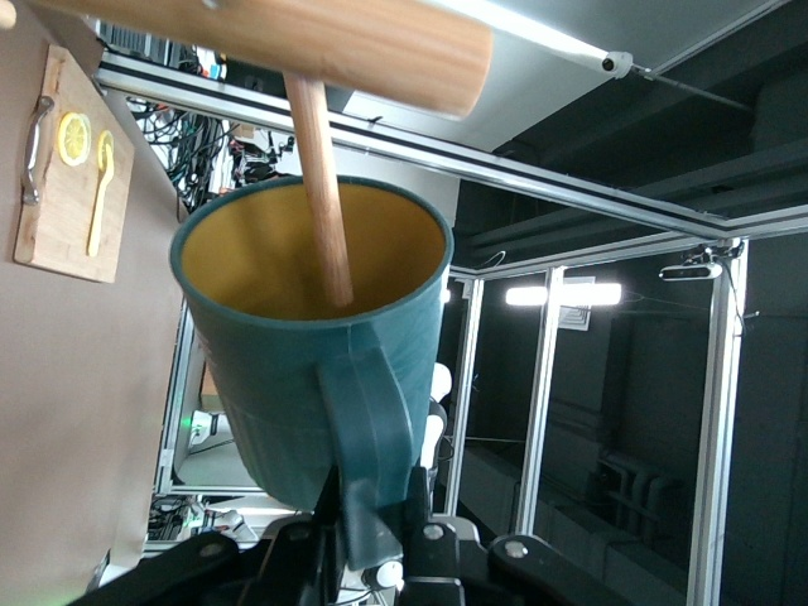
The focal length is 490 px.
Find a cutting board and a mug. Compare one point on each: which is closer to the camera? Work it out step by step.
Cutting board: pixel (54, 226), depth: about 56.2 cm
Mug: pixel (323, 384), depth: about 11.4 cm
Compare the depths: 11.4 < 56.2
Answer: mug
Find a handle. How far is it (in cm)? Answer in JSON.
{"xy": [46, 104], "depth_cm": 52.1}
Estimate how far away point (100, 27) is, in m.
0.643
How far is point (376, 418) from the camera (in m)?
0.113
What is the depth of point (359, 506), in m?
0.124
